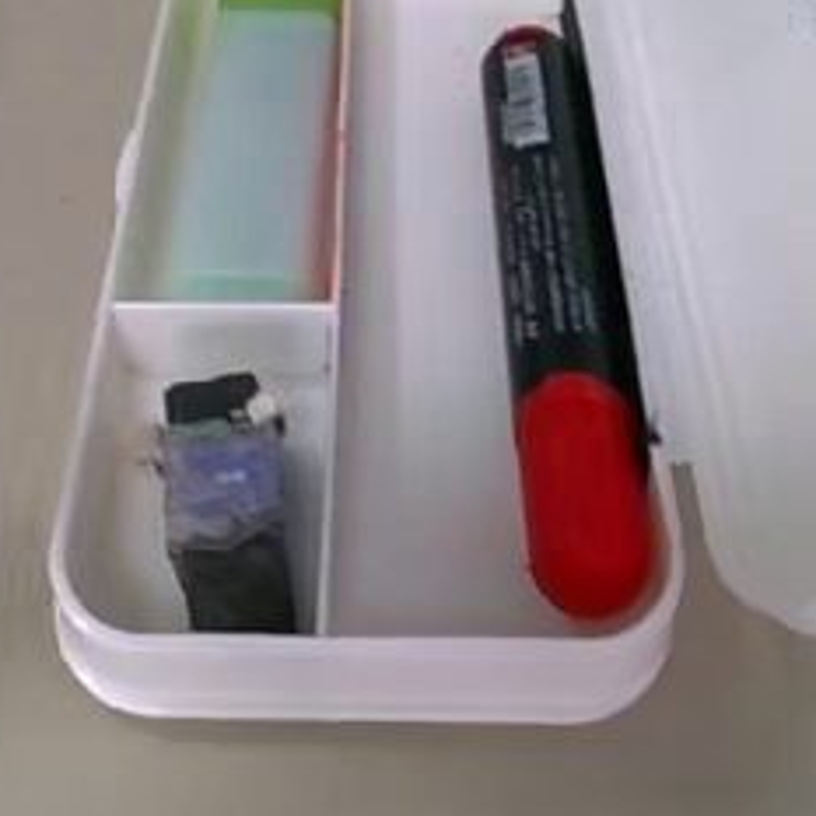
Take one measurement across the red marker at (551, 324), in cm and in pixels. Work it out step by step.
Actual size ~ 2.0 cm
Opposite edges: (510, 329), (625, 316)
Apparent size = sqrt((625 - 510)**2 + (329 - 316)**2) = 116 px
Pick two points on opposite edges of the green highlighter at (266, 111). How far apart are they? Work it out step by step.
Actual size ~ 2.9 cm
Opposite edges: (192, 107), (336, 115)
Apparent size = sqrt((336 - 192)**2 + (115 - 107)**2) = 144 px
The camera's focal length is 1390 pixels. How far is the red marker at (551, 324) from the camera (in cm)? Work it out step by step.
Distance = focal length * actual size / apparent size = 1390 * 2.0 / 116 = 24.0 cm
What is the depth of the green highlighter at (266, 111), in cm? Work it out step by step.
Distance = focal length * actual size / apparent size = 1390 * 2.9 / 144 = 28.0 cm
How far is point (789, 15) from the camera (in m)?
0.248
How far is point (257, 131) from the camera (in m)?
0.273
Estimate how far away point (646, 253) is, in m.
0.253
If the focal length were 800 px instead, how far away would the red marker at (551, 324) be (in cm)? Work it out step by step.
Distance = focal length * actual size / apparent size = 800 * 2.0 / 116 = 13.8 cm
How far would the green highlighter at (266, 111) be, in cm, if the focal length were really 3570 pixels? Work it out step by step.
Distance = focal length * actual size / apparent size = 3570 * 2.9 / 144 = 71.9 cm
